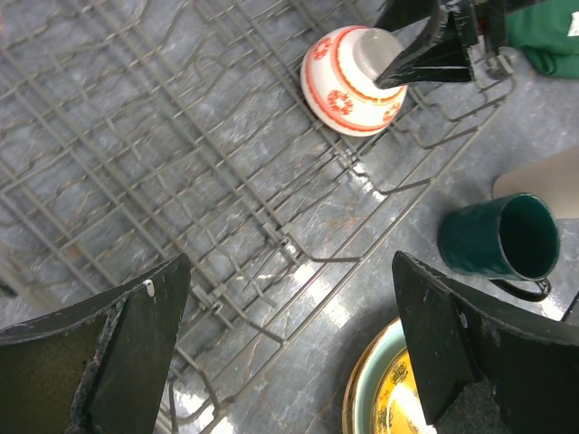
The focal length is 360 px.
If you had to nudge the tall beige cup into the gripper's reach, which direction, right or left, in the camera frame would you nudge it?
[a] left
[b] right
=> [a] left
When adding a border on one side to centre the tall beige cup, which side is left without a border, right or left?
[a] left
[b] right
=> [a] left
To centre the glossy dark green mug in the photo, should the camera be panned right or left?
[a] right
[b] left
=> [a] right
